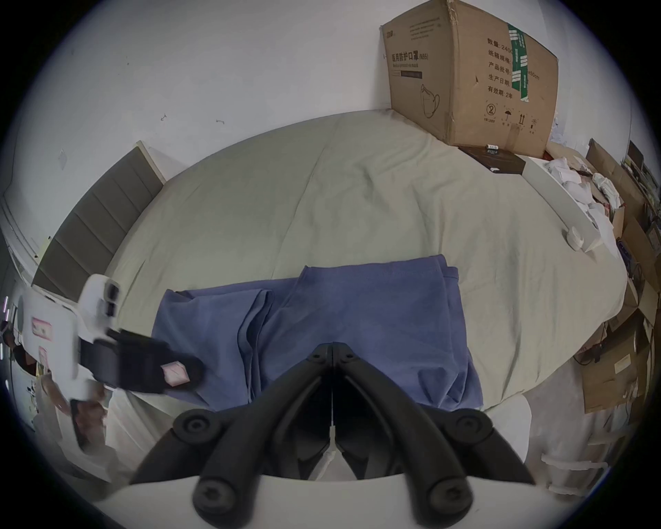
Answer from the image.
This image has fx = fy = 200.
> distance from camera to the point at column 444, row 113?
40.6 centimetres.
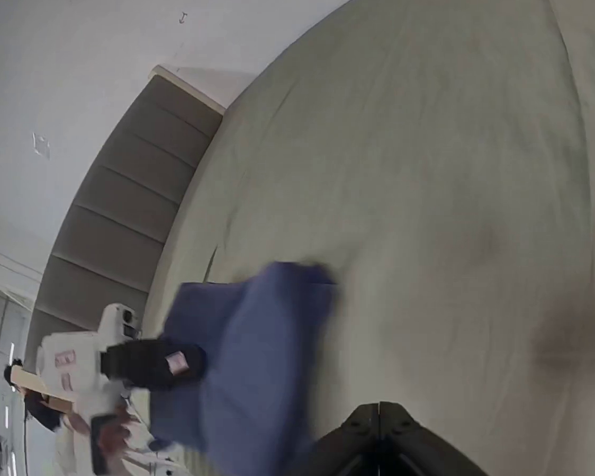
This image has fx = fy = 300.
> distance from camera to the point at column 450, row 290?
15.6 centimetres.
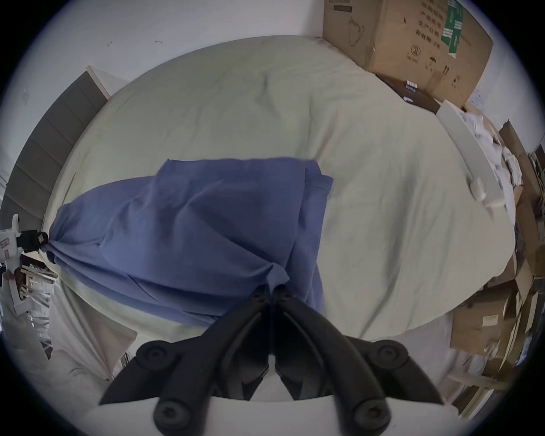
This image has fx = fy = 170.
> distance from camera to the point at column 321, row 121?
20.9 centimetres.
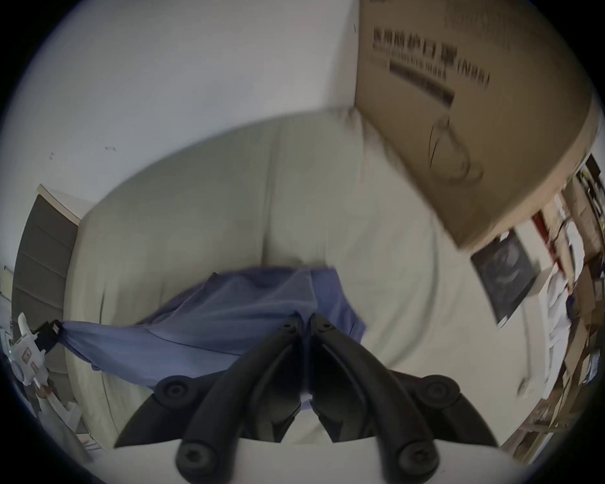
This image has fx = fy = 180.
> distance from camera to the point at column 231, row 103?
44.1 centimetres.
